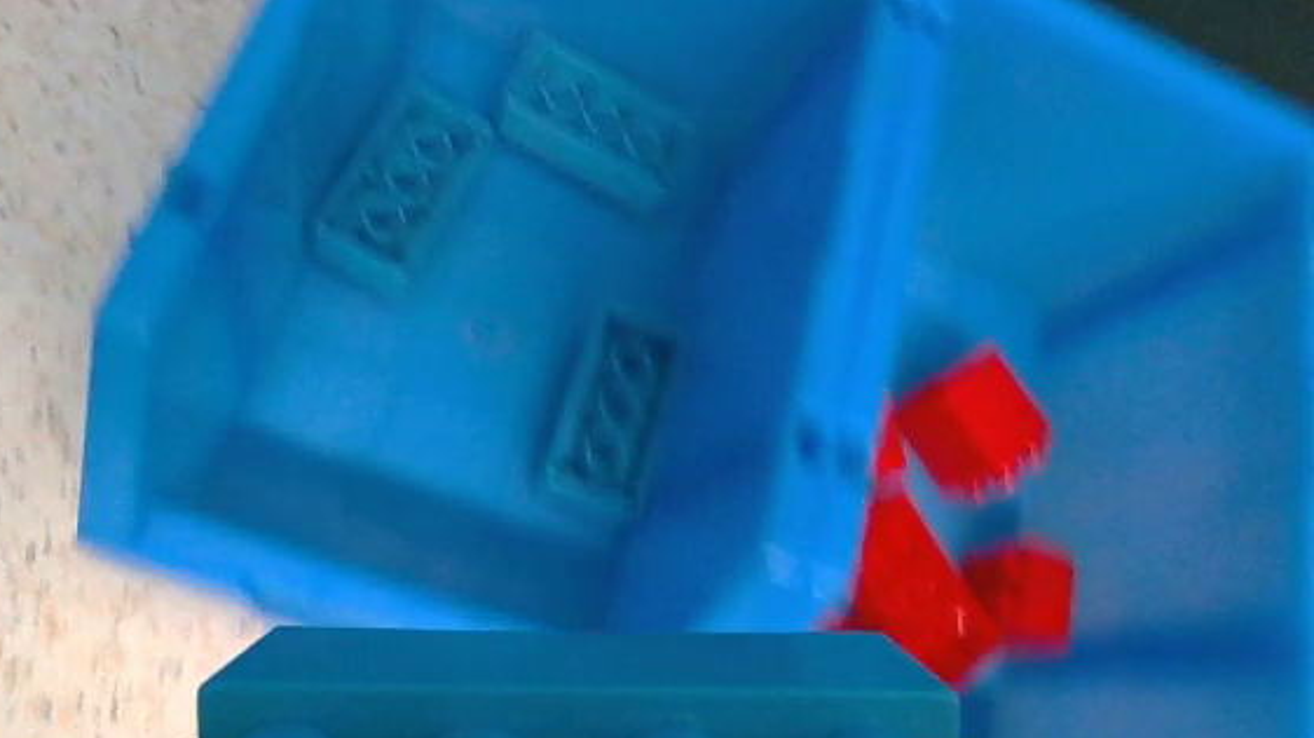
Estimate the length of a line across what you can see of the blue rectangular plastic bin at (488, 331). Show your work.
Physical size ~ 16.5 cm
Edges: (144, 229), (879, 288)
Apparent size = sqrt((879 - 144)**2 + (288 - 229)**2) = 737 px
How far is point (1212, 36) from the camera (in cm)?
41.5
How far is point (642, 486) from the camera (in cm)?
28.9
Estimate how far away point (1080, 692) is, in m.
0.29
